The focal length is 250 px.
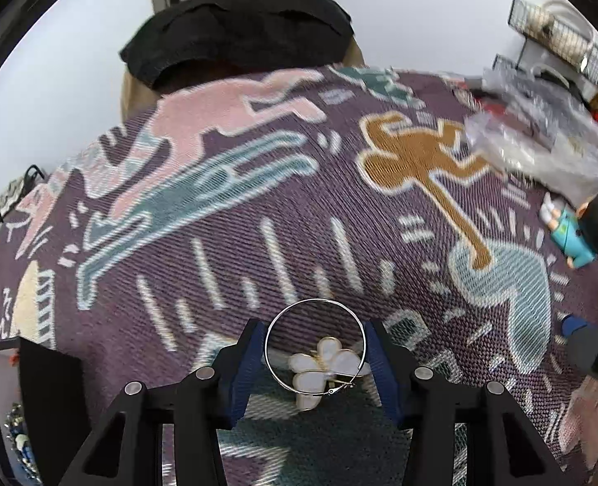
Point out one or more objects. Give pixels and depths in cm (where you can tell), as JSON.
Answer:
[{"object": "hoop earring", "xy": [317, 358]}, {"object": "patterned cloth", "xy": [269, 228], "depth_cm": 16.7}]

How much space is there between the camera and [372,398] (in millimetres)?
109

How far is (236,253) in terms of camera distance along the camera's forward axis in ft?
0.514

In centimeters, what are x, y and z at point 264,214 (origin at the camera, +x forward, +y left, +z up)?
(17.3, 2.4, 2.0)

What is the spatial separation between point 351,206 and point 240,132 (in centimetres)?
13.8

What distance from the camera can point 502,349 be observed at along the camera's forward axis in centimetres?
11.4

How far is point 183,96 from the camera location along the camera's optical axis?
237 millimetres

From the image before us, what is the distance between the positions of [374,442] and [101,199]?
0.967 ft

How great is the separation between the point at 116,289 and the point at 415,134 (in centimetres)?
29.9

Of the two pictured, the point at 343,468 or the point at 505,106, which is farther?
the point at 505,106

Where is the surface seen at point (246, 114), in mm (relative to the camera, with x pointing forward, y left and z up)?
(248, 58, 140)

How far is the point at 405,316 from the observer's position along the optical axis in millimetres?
132

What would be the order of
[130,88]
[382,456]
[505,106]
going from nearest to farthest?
[382,456] → [505,106] → [130,88]

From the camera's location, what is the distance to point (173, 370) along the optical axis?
0.386 feet

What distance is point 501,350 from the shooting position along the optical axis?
0.372 ft

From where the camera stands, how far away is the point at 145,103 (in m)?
0.343

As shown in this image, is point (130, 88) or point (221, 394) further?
point (130, 88)

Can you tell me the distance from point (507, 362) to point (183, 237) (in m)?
0.236
